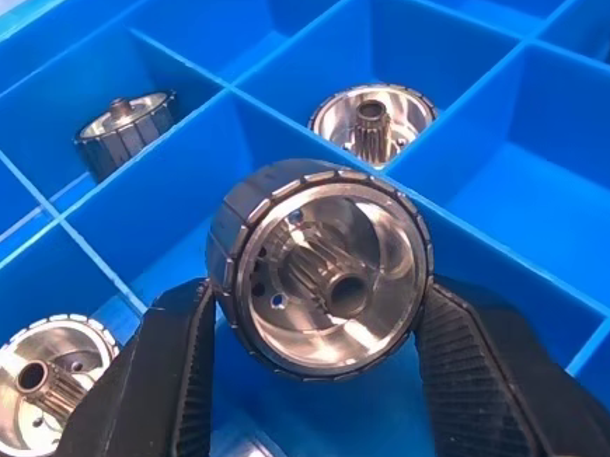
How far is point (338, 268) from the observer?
8.8 cm

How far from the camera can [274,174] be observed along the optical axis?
91mm

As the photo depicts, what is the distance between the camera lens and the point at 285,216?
8.6cm

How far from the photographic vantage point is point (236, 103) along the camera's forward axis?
147 millimetres

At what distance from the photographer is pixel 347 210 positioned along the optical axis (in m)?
0.090

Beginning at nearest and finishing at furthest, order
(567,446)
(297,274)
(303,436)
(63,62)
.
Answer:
(567,446) < (297,274) < (303,436) < (63,62)

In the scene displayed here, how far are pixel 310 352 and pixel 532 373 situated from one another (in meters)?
0.034

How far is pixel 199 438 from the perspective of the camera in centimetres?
7.0

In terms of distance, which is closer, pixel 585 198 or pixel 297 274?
pixel 297 274

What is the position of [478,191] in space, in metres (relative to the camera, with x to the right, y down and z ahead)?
(0.048, -0.010, 0.162)

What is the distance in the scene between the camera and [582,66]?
13.9 cm

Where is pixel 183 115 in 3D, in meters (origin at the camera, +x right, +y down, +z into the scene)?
(-0.038, -0.035, 0.168)

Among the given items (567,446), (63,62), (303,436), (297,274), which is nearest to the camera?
(567,446)

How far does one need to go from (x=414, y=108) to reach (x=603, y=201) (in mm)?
56

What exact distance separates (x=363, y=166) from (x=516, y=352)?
6.4 centimetres

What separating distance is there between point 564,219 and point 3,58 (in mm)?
158

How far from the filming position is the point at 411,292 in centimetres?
9.2

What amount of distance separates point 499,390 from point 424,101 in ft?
0.330

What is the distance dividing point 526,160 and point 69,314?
132 mm

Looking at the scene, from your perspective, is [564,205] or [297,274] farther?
[564,205]

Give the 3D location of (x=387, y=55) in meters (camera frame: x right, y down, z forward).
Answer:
(0.026, -0.055, 0.179)

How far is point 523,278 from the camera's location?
11.3 cm

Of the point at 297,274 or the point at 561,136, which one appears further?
the point at 561,136
